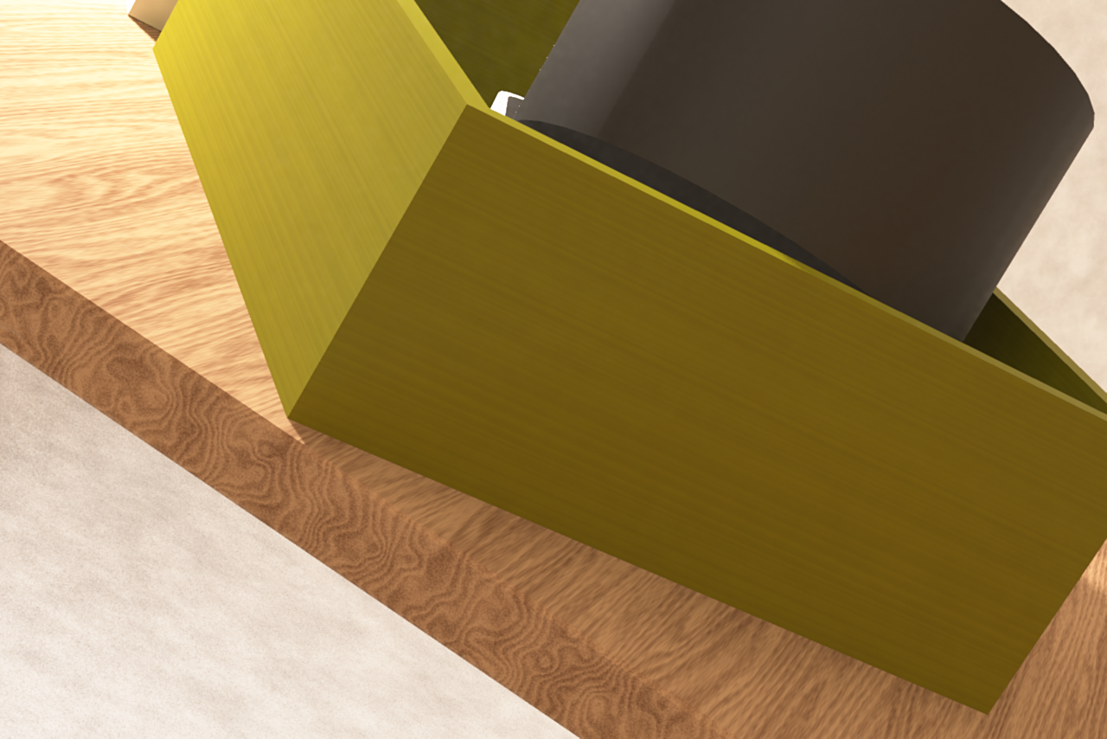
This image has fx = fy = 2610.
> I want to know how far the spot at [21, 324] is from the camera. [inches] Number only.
33.7
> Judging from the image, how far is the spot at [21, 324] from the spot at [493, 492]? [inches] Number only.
6.6
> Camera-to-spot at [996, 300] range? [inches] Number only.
41.6
